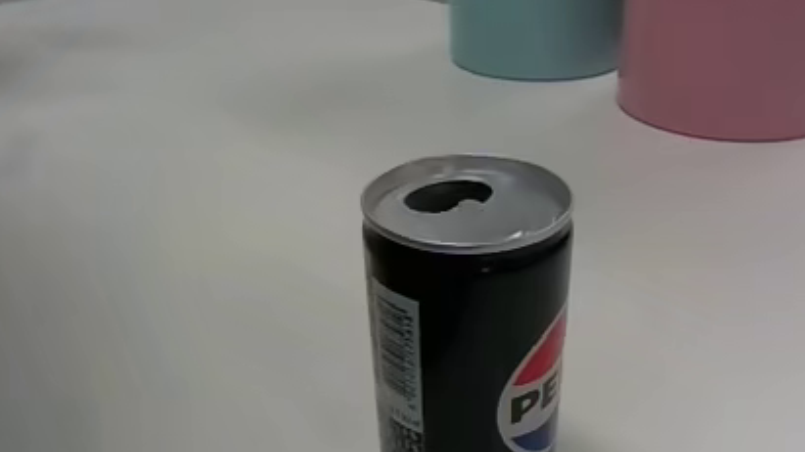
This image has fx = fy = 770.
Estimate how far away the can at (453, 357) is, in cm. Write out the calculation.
True size ≈ 4.9 cm
Opposite edges: (373, 357), (563, 357)
Size in pixels = 563 − 373 = 190 px
Depth = focal length × true size / size in pixels = 770 × 4.9 / 190 = 19.9 cm
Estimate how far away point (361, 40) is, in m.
0.730
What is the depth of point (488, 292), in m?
0.174
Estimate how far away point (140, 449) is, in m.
0.264
